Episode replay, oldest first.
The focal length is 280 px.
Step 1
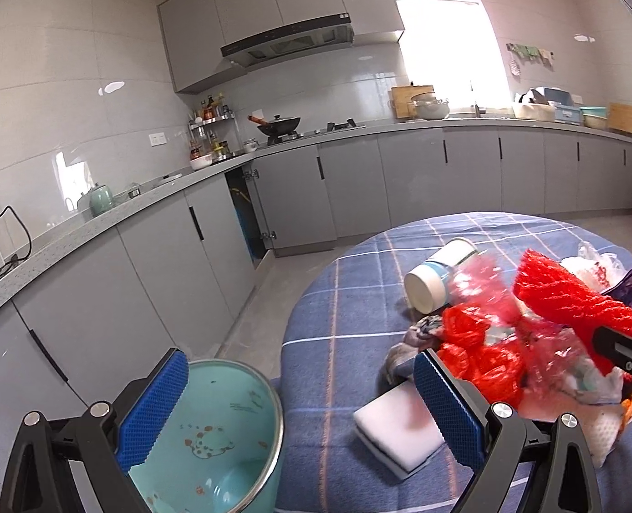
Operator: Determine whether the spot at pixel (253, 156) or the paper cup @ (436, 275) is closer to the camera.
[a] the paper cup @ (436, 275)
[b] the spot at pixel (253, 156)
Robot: [a]
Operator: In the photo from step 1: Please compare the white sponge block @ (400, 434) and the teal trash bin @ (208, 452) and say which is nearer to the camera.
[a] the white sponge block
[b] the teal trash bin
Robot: [a]
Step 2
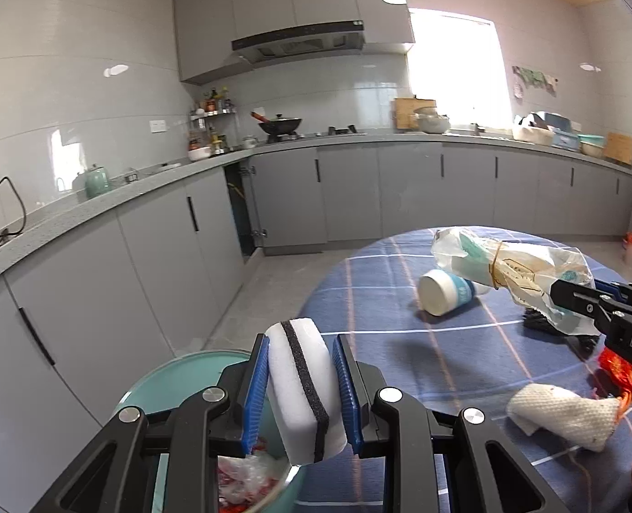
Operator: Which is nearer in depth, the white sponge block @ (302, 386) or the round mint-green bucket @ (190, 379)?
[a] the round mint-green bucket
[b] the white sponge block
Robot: [b]
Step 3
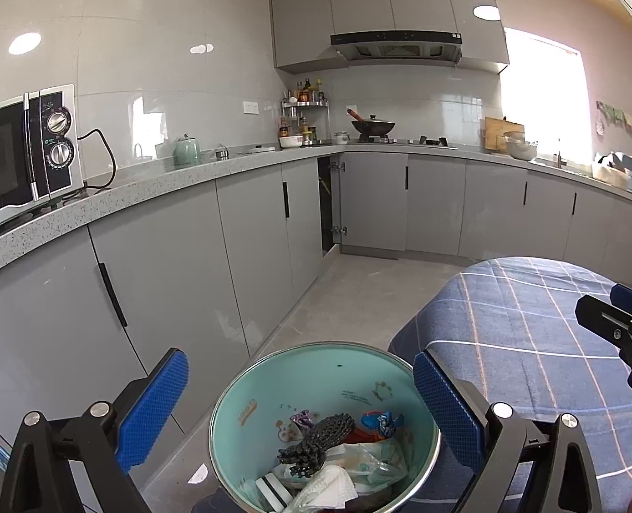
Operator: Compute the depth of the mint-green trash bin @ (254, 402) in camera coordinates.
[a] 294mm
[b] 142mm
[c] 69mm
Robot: [a]
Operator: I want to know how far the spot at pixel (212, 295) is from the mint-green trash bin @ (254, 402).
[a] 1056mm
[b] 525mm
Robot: [b]
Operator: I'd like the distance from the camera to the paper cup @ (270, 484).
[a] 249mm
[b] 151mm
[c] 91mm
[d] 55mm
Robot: [a]
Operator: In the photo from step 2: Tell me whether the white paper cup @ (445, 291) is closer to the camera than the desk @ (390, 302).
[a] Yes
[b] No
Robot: [a]
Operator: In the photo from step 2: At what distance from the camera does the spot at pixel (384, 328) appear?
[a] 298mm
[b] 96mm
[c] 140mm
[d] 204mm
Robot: [a]
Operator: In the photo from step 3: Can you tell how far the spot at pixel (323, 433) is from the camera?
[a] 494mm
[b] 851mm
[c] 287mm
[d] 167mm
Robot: [c]
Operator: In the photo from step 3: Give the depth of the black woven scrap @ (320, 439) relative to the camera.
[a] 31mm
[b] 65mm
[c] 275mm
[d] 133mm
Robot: [c]
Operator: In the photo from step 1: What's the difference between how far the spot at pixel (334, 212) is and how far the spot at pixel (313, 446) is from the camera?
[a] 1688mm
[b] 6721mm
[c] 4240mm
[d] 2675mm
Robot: [a]
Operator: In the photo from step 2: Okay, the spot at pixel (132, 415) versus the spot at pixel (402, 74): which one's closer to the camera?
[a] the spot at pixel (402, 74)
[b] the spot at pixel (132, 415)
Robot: [b]
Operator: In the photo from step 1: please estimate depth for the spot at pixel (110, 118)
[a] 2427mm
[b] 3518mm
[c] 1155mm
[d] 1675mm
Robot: [c]
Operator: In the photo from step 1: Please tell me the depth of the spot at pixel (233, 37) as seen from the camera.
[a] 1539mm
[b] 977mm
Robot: [a]
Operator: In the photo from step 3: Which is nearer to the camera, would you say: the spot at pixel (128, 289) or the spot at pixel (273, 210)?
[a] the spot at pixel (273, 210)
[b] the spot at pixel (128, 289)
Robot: [b]
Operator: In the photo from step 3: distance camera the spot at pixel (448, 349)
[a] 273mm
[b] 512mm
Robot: [a]
